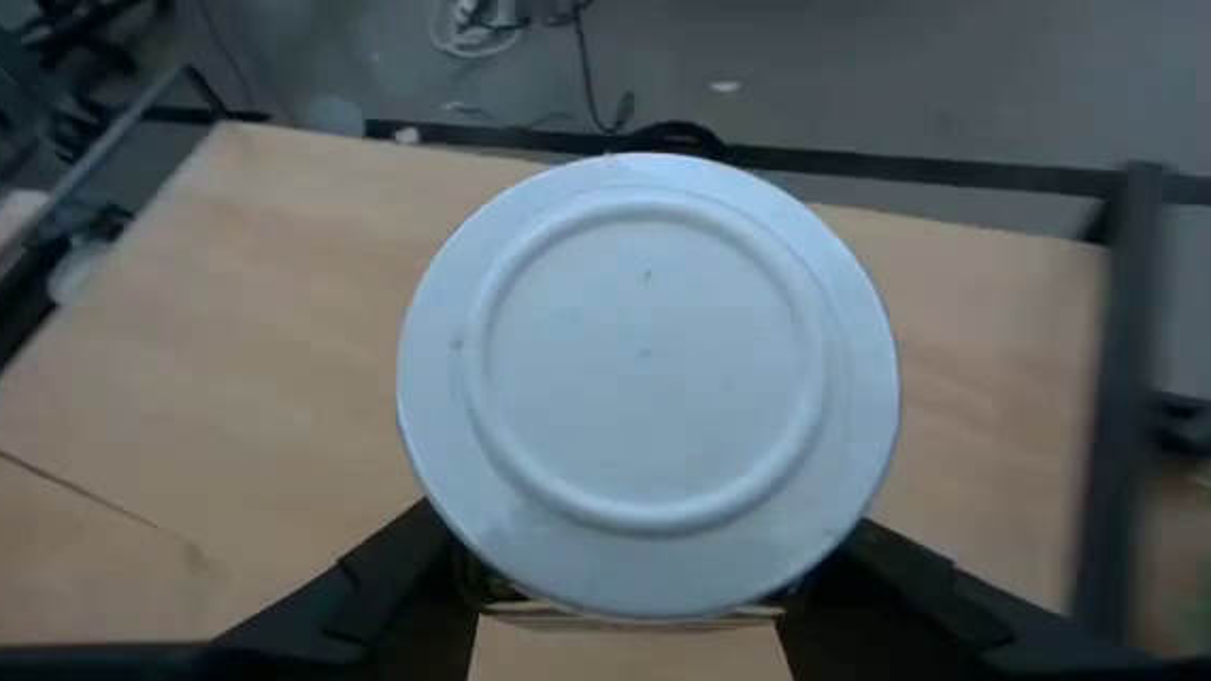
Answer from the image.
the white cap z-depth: 2.4 inches
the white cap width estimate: 1.8 inches
